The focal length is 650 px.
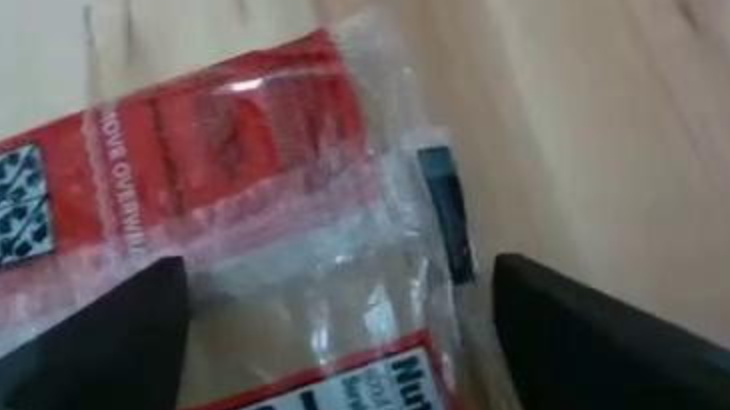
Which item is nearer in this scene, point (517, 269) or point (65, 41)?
point (517, 269)

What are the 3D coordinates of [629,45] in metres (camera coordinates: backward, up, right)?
(-0.122, 0.029, 0.047)

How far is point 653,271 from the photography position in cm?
11.3

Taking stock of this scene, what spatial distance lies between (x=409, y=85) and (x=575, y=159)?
0.032 m

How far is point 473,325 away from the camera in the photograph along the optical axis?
0.116 m

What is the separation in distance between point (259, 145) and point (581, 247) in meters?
0.057

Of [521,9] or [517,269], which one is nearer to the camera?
[517,269]

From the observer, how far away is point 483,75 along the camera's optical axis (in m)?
0.122

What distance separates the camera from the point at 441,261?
0.371 ft

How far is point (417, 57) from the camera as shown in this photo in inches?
4.88

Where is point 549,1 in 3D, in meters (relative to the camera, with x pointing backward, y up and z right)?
(-0.125, 0.038, 0.034)

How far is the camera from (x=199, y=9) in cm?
13.0

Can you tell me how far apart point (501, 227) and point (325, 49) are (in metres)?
0.046

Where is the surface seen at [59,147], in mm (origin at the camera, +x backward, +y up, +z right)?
(-115, 11, -58)

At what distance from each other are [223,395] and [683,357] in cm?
6.8

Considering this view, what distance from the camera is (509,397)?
0.112m

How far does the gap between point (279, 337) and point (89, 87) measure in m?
0.067

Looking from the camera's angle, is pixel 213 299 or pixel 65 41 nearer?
pixel 213 299

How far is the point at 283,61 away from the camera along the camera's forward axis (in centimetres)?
12.0

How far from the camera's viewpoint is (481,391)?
11.4 cm

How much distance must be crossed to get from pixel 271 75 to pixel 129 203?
35 mm
